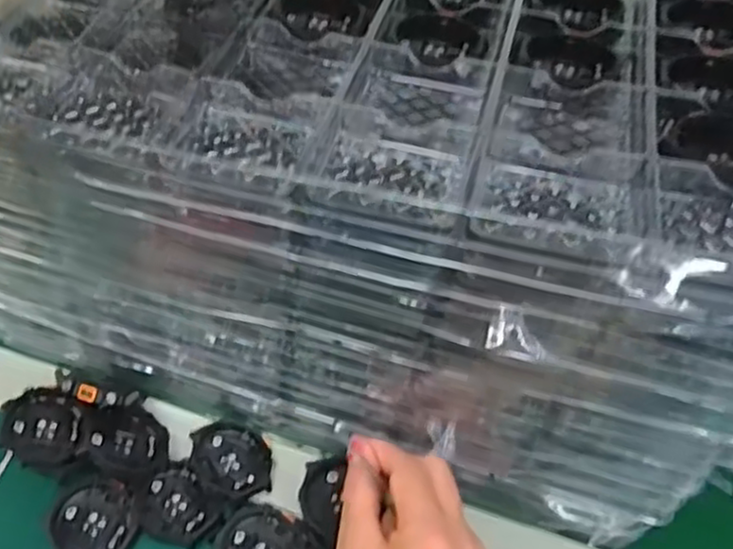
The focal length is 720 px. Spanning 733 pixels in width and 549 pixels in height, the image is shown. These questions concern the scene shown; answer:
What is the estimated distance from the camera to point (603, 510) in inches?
16.57

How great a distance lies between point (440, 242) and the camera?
12.15 inches

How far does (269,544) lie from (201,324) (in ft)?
0.430

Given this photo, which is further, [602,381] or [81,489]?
[81,489]

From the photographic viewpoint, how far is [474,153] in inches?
13.44

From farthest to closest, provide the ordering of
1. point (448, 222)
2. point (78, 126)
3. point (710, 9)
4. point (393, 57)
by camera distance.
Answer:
point (710, 9) → point (393, 57) → point (78, 126) → point (448, 222)

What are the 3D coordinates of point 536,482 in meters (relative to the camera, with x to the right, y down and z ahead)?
(0.095, 0.119, 0.428)

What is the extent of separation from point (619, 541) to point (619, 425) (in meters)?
0.106

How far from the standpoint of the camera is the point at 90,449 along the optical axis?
0.394 metres

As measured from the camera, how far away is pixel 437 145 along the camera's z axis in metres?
0.346

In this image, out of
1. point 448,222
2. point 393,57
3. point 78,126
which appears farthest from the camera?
point 393,57

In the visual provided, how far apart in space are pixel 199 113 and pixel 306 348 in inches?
5.32

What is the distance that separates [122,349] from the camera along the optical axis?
1.411ft

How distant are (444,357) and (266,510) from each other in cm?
14.5

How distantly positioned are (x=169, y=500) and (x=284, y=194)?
0.210 meters

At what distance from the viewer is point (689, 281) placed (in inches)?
11.52

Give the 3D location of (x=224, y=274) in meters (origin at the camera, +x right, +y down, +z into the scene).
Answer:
(-0.073, 0.000, 0.362)

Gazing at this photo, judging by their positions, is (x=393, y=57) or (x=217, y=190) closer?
(x=217, y=190)

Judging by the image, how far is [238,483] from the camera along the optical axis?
42.1cm

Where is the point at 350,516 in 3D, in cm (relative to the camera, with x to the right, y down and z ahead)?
(-0.9, 12.2, 36.6)

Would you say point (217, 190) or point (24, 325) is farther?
point (24, 325)

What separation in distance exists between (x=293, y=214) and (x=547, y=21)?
0.645 ft

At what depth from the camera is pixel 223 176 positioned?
1.049 feet
